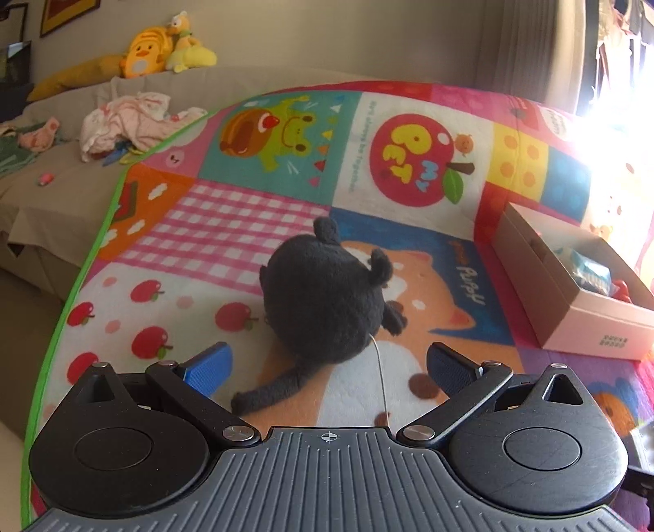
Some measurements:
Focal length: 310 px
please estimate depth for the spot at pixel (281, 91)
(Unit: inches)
Approximately 17.3in.
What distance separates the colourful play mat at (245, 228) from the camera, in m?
Approximately 0.334m.
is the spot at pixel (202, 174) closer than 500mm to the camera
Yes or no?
Yes.
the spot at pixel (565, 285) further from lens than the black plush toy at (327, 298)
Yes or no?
Yes.
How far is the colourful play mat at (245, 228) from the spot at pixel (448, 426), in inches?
Approximately 12.2in.
